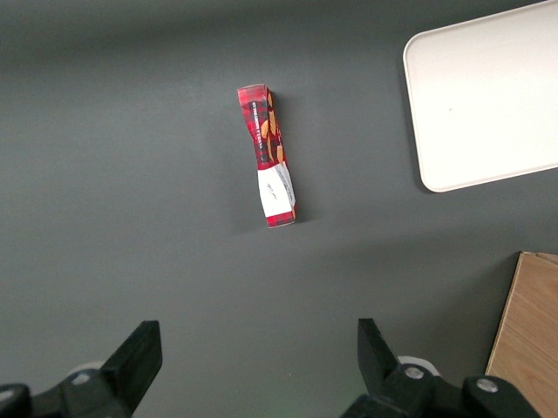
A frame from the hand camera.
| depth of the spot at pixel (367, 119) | 58 cm |
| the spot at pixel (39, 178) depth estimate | 62 cm |
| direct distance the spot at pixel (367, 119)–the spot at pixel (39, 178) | 60 cm |
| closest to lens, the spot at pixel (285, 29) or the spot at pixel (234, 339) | the spot at pixel (285, 29) |
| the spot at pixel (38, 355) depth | 70 cm |
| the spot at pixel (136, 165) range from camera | 61 cm |
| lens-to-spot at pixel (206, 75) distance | 57 cm |
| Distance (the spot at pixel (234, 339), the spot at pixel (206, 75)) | 50 cm |
